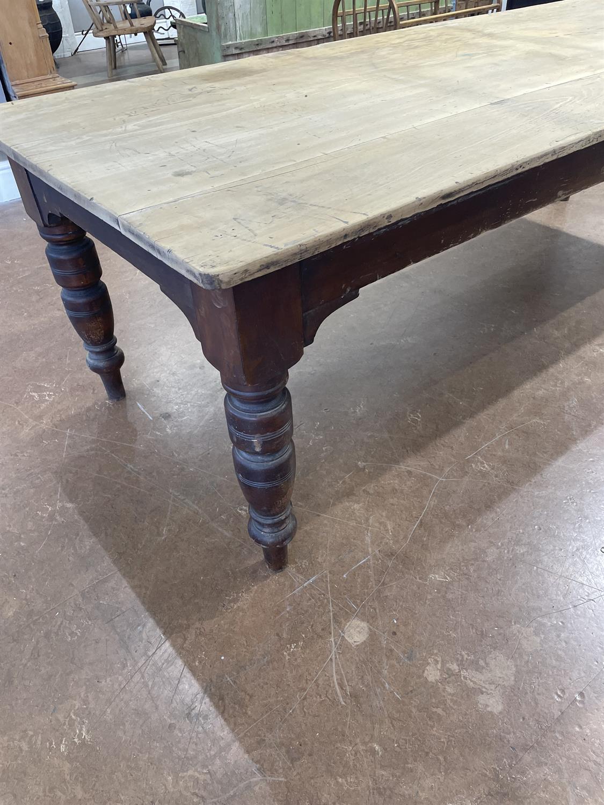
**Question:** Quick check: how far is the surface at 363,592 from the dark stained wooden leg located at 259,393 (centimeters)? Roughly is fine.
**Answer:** About 66 cm, straight-line.

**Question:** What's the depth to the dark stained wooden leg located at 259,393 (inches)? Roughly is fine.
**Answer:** I'd estimate 71 in.

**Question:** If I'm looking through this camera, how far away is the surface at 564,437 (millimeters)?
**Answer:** Depth: 2612 mm.

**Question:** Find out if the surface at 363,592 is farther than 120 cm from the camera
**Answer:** Yes

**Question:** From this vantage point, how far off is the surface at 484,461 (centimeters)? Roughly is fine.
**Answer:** Roughly 253 cm.

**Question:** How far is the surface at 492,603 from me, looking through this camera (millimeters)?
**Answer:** I'd estimate 2145 mm.

